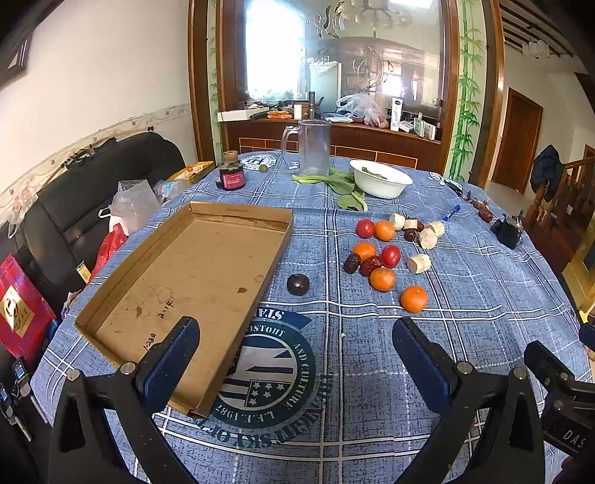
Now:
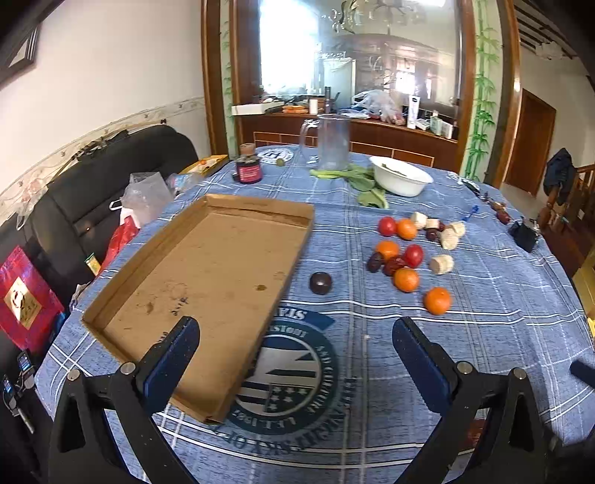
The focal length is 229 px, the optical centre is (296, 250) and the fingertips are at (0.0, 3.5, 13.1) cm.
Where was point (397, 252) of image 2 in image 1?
[374, 253]
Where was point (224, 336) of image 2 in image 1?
[208, 336]
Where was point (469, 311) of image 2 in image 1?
[447, 308]
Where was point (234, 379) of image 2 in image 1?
[215, 375]
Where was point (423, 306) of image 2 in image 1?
[399, 305]
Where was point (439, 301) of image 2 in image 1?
[416, 299]
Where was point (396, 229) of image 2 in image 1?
[374, 231]
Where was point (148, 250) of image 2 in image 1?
[136, 256]
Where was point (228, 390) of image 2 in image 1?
[210, 385]
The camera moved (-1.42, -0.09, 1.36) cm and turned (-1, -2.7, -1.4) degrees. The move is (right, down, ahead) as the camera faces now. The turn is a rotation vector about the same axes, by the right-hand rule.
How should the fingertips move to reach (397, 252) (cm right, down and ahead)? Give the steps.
Same point in image 1: (374, 253)
Lens distortion: too large to triangulate
Depth ~ 28.4 cm
Right of the camera ~ 13.4 cm
Down from the camera ~ 0.2 cm
From the fingertips = (right, down, depth) - fingertips = (13.4, 0.2, 28.4) - (0.0, 3.5, 13.1) = (13.4, -3.3, 15.3) cm
Between the fingers? no
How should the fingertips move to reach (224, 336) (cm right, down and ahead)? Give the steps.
Same point in image 1: (208, 336)
Lens distortion: too large to triangulate
Depth ~ 21.2 cm
Right of the camera ~ -7.3 cm
Down from the camera ~ 8.7 cm
From the fingertips = (right, down, depth) - fingertips = (-7.3, 8.7, 21.2) - (0.0, 3.5, 13.1) = (-7.3, 5.2, 8.1) cm
Between the fingers? no
